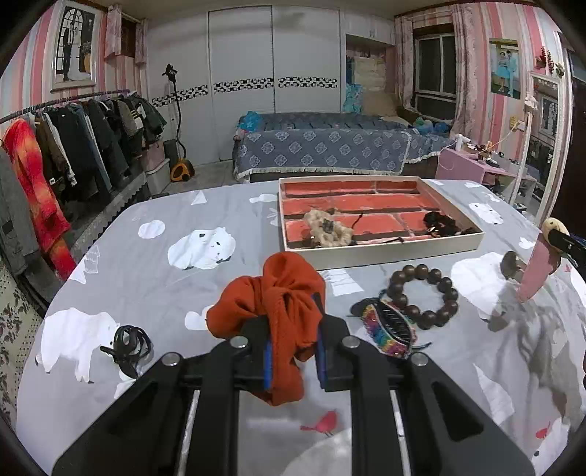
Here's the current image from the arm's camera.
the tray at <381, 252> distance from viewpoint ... 27cm
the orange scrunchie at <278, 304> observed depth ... 9cm
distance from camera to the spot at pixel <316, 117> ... 289cm
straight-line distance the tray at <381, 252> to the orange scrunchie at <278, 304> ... 22cm
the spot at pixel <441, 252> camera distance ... 29cm
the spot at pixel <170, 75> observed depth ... 195cm
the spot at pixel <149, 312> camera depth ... 22cm
